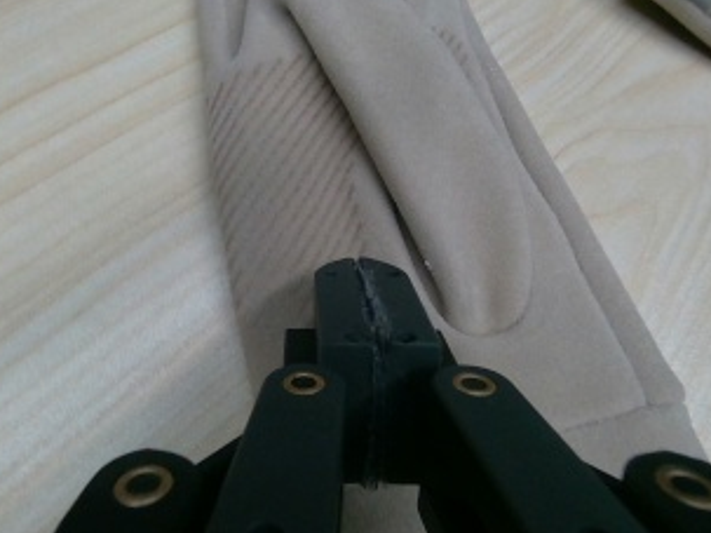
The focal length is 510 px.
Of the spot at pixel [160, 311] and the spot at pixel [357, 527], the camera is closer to the spot at pixel [357, 527].
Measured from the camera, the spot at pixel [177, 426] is 10.2 centimeters away.
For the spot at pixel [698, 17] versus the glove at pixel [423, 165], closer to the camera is the glove at pixel [423, 165].
